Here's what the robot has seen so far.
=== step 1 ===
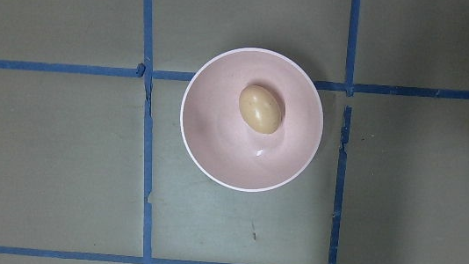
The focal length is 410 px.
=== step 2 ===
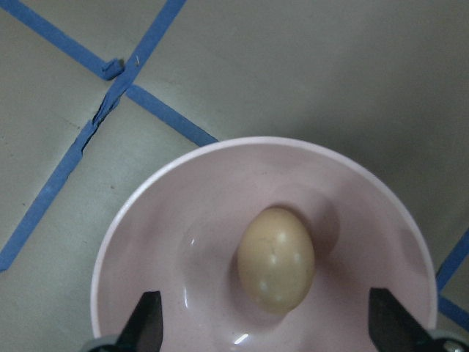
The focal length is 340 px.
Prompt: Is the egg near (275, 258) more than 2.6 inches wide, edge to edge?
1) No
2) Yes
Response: 1) No

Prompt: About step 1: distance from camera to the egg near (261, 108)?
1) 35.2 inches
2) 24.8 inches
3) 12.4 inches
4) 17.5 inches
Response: 4) 17.5 inches

